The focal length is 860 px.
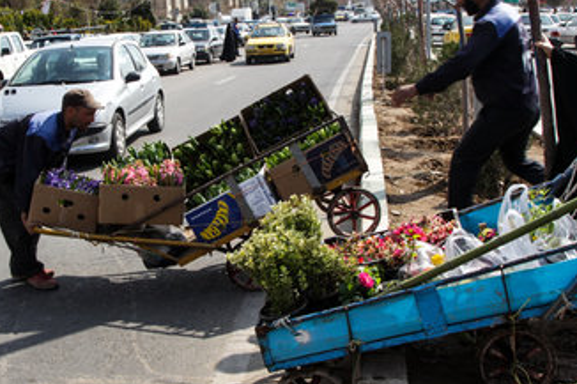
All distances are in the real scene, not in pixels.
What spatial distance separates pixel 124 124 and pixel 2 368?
8206 mm

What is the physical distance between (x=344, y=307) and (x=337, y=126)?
332 centimetres

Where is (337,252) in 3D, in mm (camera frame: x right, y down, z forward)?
(252, 316, 4559)

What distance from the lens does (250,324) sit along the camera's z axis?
600 cm

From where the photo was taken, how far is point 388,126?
47.5 feet

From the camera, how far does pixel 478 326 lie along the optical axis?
4287 millimetres

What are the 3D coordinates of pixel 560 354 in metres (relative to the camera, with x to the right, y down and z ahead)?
(1.50, 0.91, 4.93)

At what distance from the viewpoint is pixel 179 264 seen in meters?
6.47

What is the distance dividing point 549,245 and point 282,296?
141cm

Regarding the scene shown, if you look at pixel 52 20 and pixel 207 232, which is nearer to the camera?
pixel 207 232

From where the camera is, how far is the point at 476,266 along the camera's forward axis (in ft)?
14.6

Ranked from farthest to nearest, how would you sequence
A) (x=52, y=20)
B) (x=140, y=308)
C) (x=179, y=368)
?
(x=52, y=20)
(x=140, y=308)
(x=179, y=368)

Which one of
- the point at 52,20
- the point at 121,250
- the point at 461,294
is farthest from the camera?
the point at 52,20

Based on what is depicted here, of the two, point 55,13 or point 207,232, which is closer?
point 207,232

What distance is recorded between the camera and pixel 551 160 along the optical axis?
18.8ft

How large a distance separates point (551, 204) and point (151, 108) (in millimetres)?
10802

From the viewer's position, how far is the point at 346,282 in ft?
14.5

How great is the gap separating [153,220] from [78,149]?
20.5 ft

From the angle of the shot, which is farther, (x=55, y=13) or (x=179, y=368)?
(x=55, y=13)

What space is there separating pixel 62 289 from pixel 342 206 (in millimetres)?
2598

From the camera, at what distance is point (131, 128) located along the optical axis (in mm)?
13562

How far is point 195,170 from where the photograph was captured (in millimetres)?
7338

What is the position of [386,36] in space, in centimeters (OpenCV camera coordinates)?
(199, -318, 1795)
